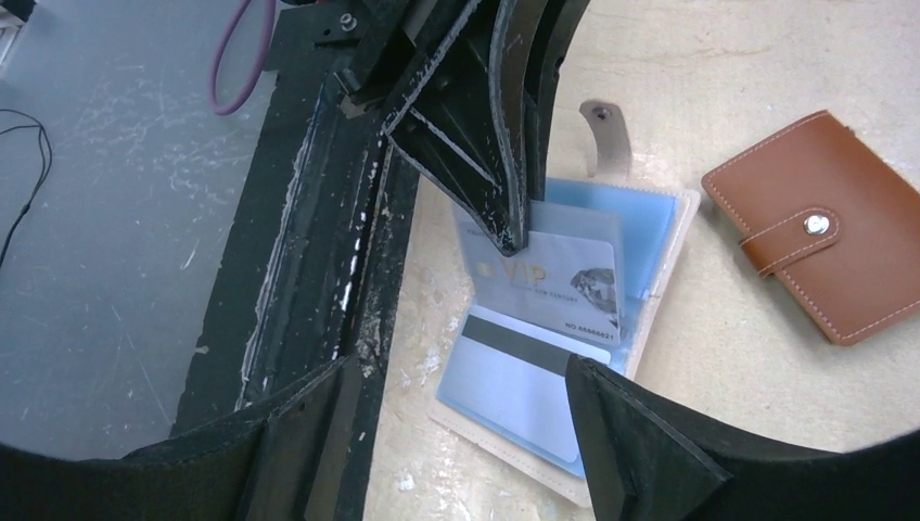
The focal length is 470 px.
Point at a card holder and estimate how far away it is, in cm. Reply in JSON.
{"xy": [822, 206], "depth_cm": 22.2}
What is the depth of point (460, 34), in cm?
16.0
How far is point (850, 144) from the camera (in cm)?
23.1
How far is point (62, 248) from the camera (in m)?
0.405
